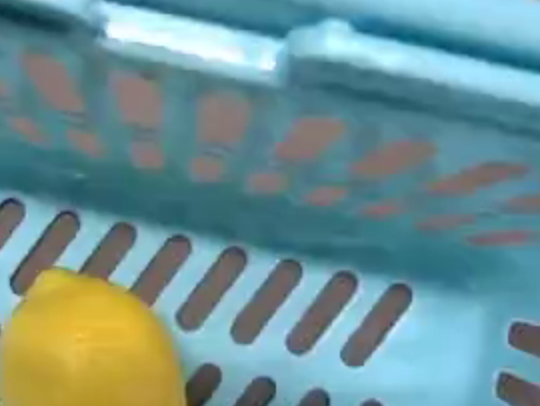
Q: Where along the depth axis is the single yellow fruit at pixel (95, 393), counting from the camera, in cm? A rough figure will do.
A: About 24 centimeters
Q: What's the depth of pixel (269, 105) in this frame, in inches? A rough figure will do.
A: About 6 inches
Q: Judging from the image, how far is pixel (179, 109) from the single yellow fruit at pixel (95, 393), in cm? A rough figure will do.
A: About 11 centimeters
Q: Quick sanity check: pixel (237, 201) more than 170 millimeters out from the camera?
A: Yep
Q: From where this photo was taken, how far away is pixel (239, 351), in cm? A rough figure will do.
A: About 30 centimeters
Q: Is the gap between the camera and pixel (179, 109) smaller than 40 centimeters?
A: Yep
